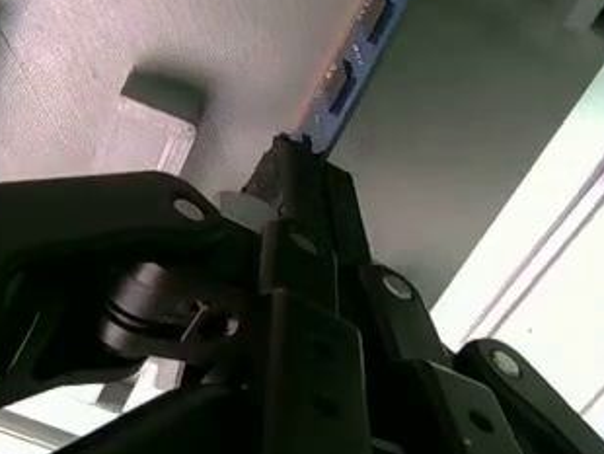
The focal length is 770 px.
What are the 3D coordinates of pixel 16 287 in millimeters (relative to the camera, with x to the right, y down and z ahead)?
(-32, 7, 85)

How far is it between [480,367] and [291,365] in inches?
1.58

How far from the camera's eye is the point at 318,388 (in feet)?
0.278

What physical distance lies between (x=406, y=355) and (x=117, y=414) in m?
0.143

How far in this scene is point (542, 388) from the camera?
118 mm

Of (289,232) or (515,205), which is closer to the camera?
(289,232)

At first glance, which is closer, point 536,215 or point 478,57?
point 478,57

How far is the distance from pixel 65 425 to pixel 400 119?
0.136 m

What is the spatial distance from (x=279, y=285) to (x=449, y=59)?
8.1 cm

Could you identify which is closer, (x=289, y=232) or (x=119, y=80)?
(x=289, y=232)

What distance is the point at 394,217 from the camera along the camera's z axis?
18.1cm

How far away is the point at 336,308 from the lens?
105 millimetres

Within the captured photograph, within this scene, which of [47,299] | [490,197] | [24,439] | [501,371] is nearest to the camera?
[47,299]

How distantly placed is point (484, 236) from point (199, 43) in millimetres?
84

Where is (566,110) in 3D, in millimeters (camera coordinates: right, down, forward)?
(56, -25, 169)

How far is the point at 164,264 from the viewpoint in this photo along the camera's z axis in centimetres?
10.3

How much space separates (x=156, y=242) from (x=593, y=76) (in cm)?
10.8

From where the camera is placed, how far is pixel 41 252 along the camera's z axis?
8.8cm

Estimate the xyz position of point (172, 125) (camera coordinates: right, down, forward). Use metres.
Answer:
(-0.026, -0.021, 0.156)

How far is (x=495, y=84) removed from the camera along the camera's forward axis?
0.166 meters

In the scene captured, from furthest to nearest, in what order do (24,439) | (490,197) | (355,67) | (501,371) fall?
(24,439) > (490,197) > (355,67) > (501,371)

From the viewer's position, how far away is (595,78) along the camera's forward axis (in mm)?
172

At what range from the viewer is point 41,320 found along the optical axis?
3.73 inches
